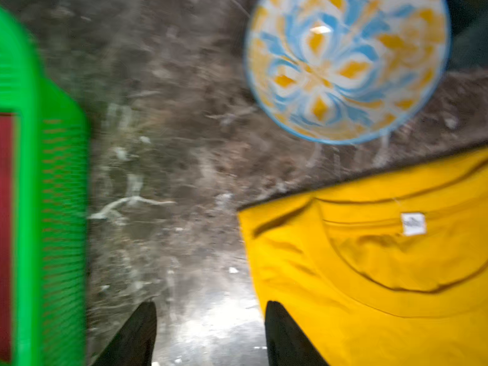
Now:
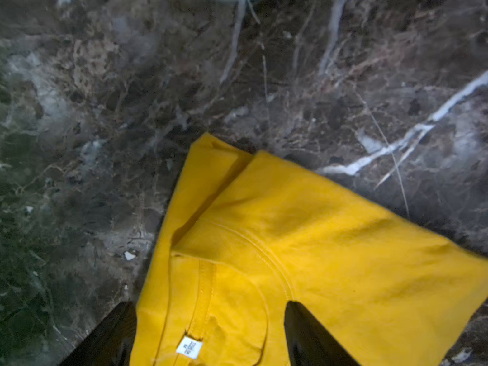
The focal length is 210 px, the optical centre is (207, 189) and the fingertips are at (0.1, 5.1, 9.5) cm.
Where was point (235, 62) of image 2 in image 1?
[318, 156]
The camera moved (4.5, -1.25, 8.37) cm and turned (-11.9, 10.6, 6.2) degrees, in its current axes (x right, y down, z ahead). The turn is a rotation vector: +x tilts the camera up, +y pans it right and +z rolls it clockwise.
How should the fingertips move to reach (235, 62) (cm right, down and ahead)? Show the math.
In image 1: (318, 156)
Lens distortion: small, but non-square pixels can throw off triangulation
Estimated depth ≈ 11.6 cm
Right of the camera ≈ 1.6 cm
Down from the camera ≈ -6.6 cm
Offset = (right, down, depth) − fingertips = (1.6, -6.6, 11.6) − (0.1, 5.1, 9.5) = (1.5, -11.7, 2.1) cm
Would closing now pinch that exact spot? no
